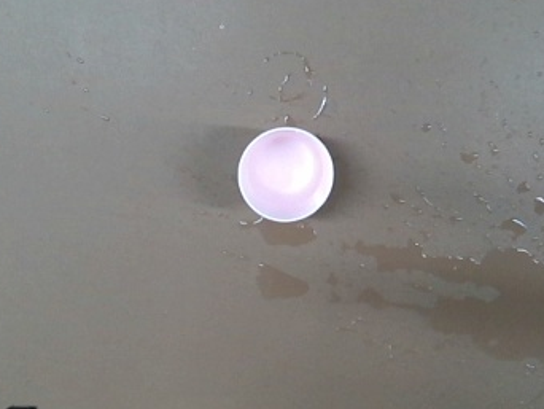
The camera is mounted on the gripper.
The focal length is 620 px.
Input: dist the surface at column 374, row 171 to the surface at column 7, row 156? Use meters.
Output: 0.348 m
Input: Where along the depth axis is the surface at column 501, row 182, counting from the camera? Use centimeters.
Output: 57.8 cm
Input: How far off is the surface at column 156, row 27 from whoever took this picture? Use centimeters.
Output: 55.8 cm
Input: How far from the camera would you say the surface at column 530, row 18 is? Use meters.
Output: 0.552 m
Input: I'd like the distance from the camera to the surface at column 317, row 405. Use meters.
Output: 0.620 m
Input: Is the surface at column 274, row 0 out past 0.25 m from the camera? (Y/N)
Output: Y
